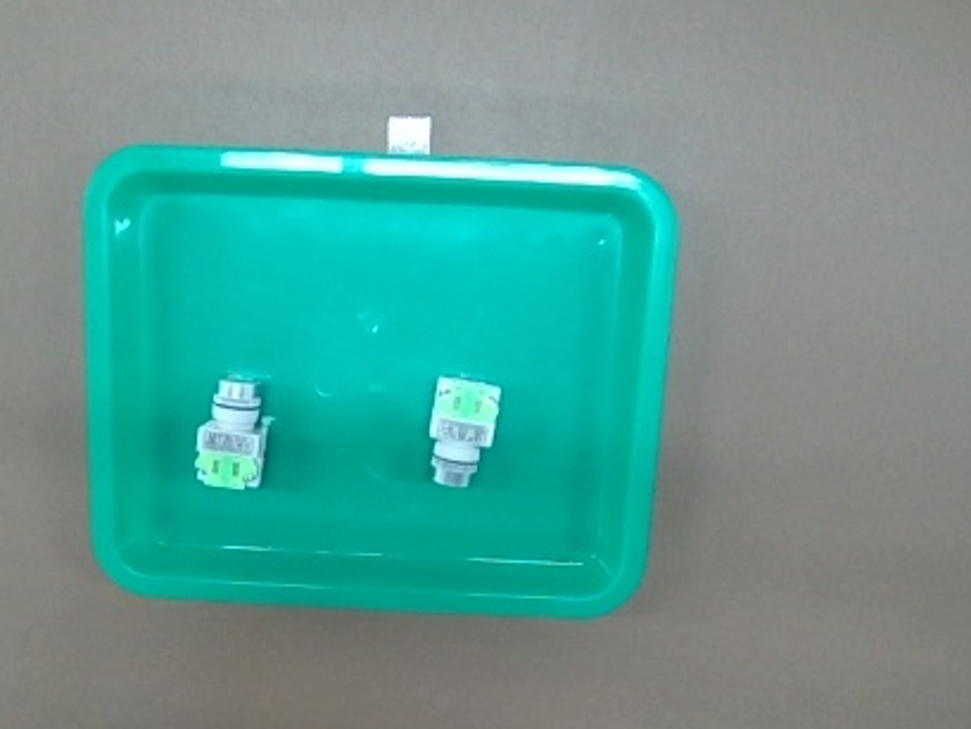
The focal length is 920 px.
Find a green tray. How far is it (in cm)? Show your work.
Position in the image: (378, 516)
Opposite edges: (86, 366), (665, 391)
Size in the image = sqrt((665 - 86)^2 + (391 - 366)^2) = 580 px
Physical size: about 33.3 cm
Depth = focal length * physical size / size in the image = 920 * 33.3 / 580 = 52.8 cm
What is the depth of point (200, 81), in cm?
52.6
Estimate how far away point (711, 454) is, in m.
0.57
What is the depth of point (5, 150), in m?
0.54
